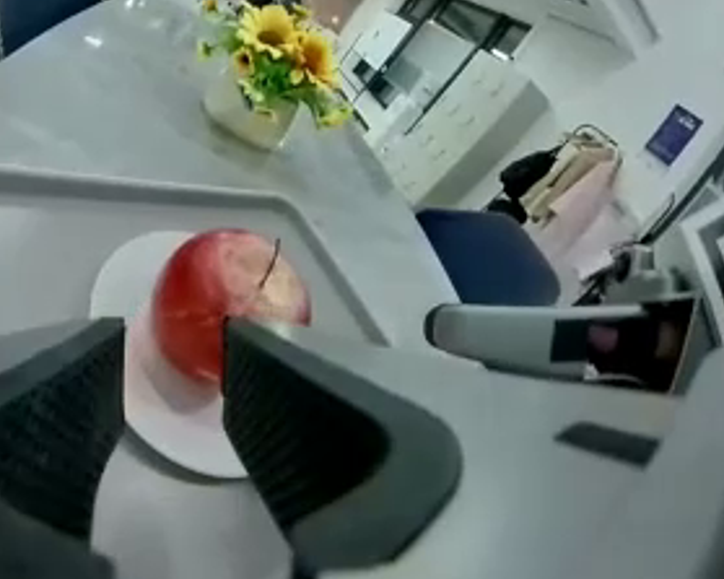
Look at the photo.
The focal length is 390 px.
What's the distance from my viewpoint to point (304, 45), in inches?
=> about 16.3 in
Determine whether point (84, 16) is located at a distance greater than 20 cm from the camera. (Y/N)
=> Y
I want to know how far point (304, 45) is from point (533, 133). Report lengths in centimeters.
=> about 413.6 cm
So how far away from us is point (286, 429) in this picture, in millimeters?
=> about 99 mm
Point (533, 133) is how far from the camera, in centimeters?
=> about 395.8 cm
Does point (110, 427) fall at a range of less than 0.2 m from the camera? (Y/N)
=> Y
